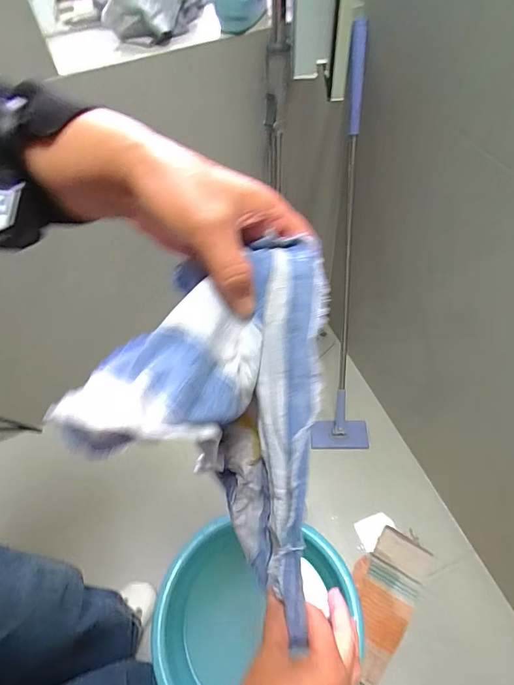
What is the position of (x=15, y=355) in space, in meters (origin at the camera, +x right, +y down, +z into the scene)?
(-0.262, 0.015, 0.446)

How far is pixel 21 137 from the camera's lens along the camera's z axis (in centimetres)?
23.1

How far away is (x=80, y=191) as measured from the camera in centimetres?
24.8

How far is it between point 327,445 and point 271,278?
950 millimetres

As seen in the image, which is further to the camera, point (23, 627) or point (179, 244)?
point (23, 627)

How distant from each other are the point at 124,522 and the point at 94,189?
3.815ft

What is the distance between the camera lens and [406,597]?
93.4cm

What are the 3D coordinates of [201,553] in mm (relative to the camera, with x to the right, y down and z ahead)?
(-103, 389, 757)

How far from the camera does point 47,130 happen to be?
230 mm

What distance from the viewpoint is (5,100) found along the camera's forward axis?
230 millimetres

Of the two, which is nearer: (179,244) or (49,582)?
(179,244)

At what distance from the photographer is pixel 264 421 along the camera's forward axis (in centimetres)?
29.9

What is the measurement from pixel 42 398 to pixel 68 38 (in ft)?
2.038

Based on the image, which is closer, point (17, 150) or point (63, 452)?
point (17, 150)

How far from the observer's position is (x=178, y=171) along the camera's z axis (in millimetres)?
238

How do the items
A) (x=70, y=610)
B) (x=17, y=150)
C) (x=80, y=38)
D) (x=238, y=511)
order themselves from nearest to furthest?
1. (x=17, y=150)
2. (x=238, y=511)
3. (x=70, y=610)
4. (x=80, y=38)

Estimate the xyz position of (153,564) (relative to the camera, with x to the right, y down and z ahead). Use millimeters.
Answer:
(-290, 623, 1152)

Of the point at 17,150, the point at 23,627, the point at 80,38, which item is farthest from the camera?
the point at 80,38

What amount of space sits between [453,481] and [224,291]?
1.003 m

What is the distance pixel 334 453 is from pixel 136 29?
3.312 ft

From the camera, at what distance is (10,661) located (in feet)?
1.691

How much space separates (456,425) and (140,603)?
34.08 inches

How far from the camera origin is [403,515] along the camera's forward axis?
102.0cm
